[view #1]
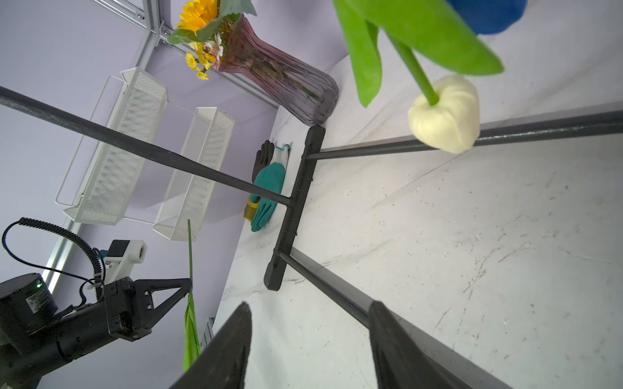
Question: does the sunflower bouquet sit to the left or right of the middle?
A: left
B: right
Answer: A: left

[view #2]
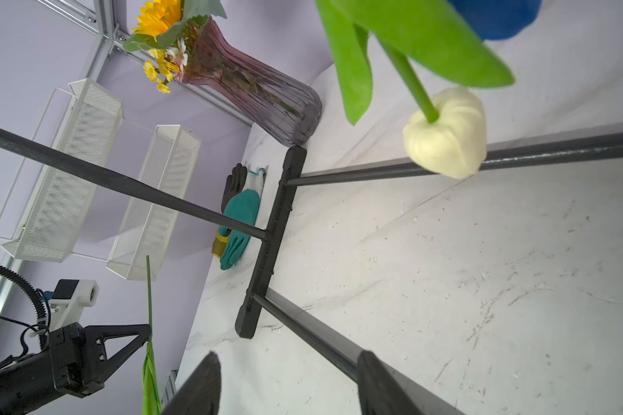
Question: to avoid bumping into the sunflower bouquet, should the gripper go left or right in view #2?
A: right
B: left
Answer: A: right

